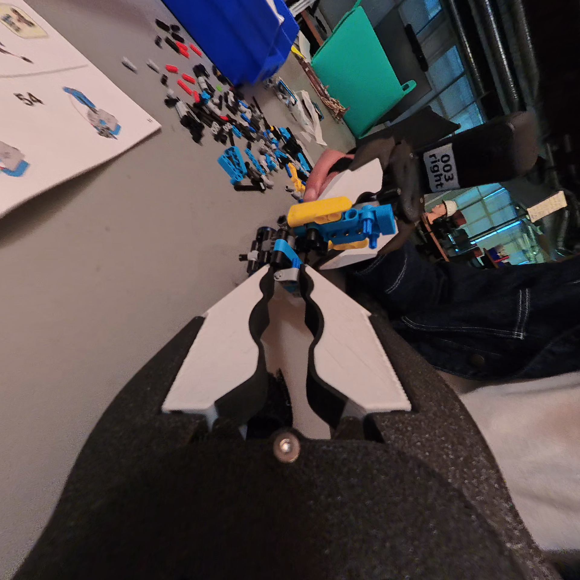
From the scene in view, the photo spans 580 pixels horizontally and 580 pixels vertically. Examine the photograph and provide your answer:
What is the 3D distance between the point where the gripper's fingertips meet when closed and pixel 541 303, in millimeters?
349

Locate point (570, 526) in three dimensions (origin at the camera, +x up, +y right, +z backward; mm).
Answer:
(-224, 266, -231)

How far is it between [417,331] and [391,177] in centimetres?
26.9

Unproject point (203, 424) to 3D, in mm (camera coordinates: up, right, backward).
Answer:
(-33, -21, -60)

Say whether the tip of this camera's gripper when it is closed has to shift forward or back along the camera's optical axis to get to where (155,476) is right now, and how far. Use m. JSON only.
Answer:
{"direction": "back", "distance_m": 0.106}

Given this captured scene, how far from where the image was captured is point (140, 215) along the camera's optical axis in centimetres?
16.7

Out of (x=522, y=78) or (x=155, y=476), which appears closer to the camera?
(x=155, y=476)

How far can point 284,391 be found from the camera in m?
0.197

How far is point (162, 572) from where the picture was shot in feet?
0.121

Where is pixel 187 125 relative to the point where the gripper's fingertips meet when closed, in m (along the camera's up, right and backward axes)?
(0.151, -0.104, -0.093)

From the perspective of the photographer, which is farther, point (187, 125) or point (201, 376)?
point (187, 125)

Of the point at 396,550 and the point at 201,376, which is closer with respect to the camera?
the point at 396,550

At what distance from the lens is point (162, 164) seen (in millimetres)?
201

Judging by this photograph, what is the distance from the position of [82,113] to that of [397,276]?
0.379m

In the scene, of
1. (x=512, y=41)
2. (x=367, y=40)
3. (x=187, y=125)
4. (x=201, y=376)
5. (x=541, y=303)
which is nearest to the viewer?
(x=201, y=376)

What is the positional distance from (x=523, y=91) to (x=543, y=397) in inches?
233.74

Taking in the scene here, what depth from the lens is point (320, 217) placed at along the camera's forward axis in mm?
141

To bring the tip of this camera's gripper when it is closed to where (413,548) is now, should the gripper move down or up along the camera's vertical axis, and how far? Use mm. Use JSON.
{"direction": "down", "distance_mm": 56}

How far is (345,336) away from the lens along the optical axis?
8.5cm

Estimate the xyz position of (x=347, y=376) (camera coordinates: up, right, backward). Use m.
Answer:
(-0.025, 0.017, -0.071)

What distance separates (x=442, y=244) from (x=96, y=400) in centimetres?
409.8

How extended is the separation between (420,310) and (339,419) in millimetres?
399

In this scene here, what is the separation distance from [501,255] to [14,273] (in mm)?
5178

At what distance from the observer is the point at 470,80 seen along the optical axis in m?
4.820

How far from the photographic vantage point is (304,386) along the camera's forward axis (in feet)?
0.713

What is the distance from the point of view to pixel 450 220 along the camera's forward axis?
3372 mm

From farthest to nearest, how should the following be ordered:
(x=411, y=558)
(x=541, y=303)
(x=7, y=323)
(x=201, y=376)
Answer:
1. (x=541, y=303)
2. (x=7, y=323)
3. (x=201, y=376)
4. (x=411, y=558)
